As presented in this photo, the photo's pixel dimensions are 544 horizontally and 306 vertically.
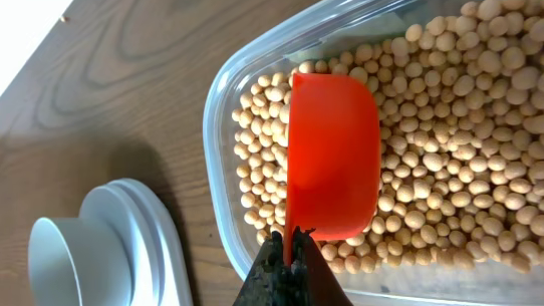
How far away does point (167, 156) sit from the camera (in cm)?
30.6

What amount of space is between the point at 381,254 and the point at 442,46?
8.4 cm

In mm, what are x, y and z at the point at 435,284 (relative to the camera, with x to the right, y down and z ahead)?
(61, 49, 120)

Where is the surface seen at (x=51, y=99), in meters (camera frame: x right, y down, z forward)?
(-0.321, -0.078, 0.478)

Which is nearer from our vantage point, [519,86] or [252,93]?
[519,86]

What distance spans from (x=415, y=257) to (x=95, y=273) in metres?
0.238

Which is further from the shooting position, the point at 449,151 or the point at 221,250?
the point at 221,250

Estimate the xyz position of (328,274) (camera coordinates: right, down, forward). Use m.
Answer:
(0.012, 0.026, 0.071)

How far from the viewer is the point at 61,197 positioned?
1.576ft

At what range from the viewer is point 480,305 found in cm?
10.8

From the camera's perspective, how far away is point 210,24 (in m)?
0.256

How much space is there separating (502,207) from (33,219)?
681mm

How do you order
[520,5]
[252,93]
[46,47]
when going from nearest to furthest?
[520,5]
[252,93]
[46,47]

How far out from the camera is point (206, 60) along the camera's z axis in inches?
10.36

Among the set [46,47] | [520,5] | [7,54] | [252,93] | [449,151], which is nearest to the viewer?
[520,5]

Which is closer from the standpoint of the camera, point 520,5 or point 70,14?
point 520,5

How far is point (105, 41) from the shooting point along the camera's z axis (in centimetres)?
36.4

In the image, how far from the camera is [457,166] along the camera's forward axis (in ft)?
0.411

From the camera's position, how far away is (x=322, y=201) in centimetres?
10.7

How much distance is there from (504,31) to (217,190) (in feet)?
0.422

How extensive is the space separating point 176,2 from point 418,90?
9.29 inches

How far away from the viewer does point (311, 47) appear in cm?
13.2

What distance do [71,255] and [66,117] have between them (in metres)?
0.269
